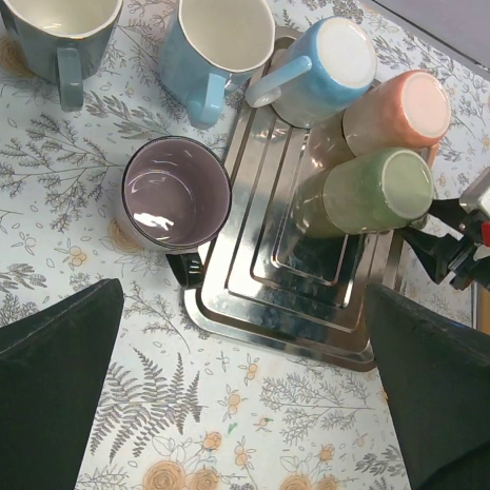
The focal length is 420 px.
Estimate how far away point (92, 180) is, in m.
0.380
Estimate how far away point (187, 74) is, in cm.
34.5
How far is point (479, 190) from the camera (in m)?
0.311
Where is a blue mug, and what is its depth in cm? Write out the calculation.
Location: (325, 71)
Edge pixels: (281, 116), (364, 32)
Size in pixels = √((364 − 281)² + (116 − 32)²) = 118 px
Real size ≈ 11.5 cm
Distance from the camera = focal length × real size ÷ size in pixels = 420 × 11.5 ÷ 118 = 40.9 cm
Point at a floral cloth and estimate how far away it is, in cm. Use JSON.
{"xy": [203, 411], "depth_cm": 40.7}
